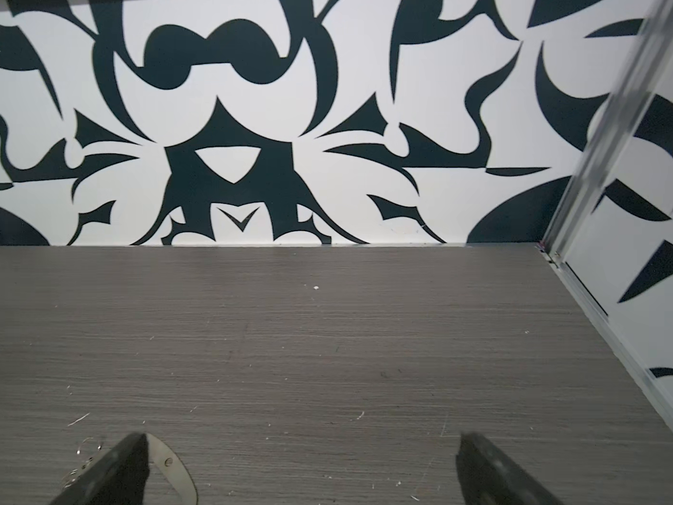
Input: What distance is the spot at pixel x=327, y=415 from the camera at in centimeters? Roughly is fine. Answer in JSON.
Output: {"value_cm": 37}
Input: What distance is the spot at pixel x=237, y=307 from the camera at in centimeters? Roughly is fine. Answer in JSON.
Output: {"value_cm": 50}
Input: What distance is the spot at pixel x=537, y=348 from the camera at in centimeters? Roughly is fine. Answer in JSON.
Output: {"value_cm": 45}
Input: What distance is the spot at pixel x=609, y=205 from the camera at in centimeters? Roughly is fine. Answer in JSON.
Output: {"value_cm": 55}
